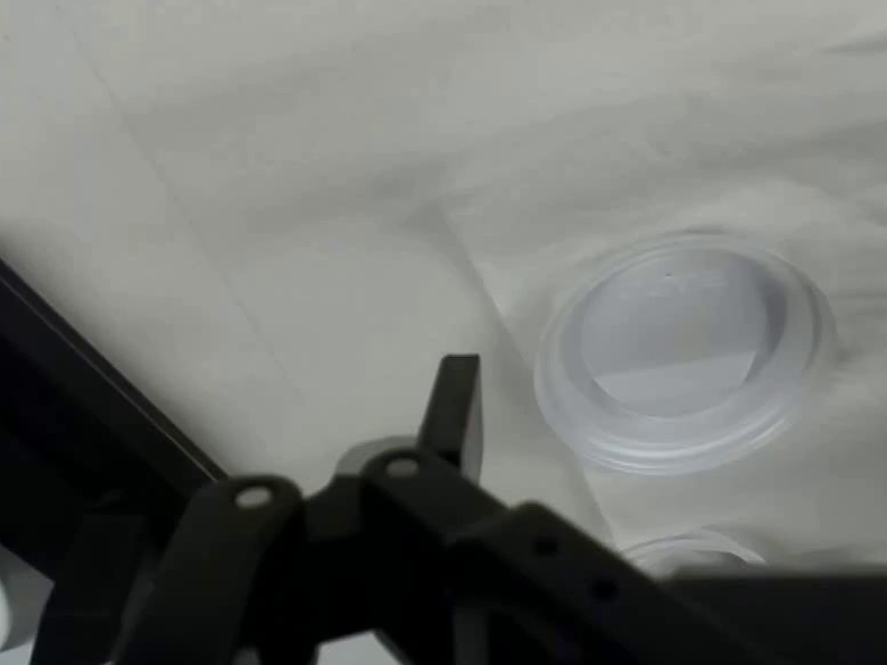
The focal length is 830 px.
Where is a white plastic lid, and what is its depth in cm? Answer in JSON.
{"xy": [686, 352], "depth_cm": 27.0}
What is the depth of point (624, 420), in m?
0.28
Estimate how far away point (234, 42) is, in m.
0.20
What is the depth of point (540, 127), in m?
0.22
